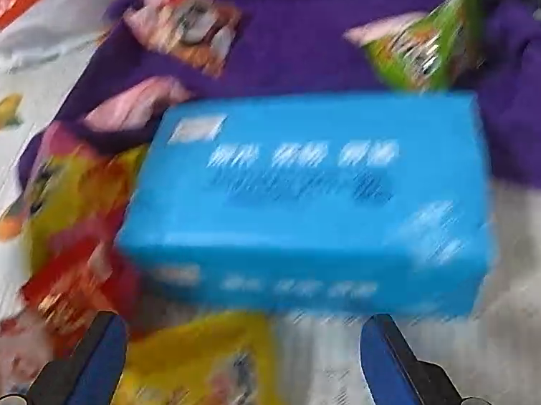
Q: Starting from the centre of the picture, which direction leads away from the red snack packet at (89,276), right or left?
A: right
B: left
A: A
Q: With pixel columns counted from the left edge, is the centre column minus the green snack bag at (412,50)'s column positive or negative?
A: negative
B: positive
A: A
